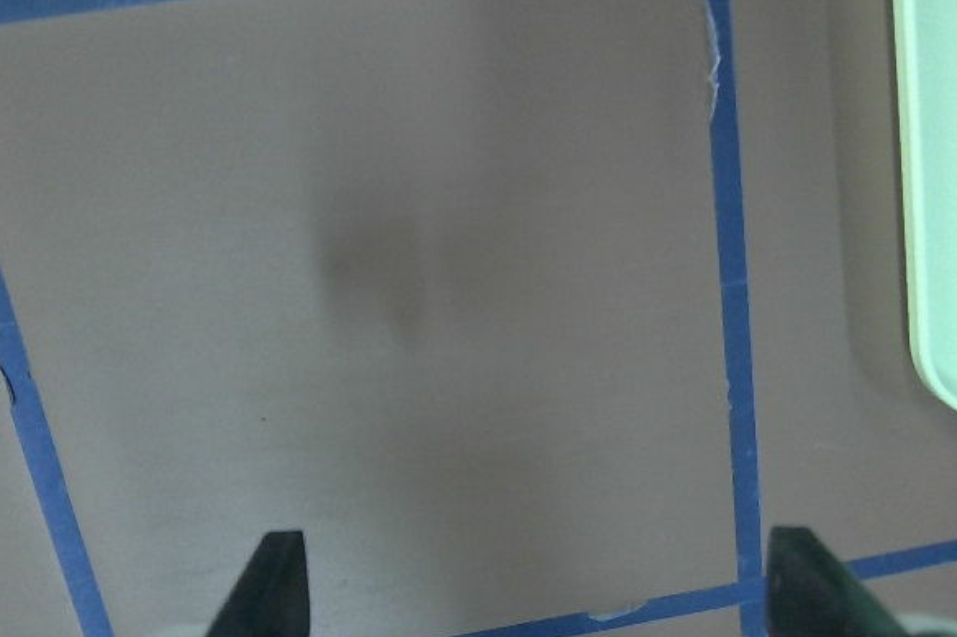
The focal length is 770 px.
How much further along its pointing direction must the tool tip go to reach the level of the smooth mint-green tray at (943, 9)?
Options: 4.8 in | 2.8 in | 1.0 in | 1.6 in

4.8 in

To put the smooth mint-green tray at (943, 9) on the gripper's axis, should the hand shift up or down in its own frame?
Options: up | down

up

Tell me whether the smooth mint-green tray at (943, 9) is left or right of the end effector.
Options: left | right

right

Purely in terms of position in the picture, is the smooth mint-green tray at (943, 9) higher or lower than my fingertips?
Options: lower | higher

higher

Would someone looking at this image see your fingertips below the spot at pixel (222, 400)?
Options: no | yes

yes

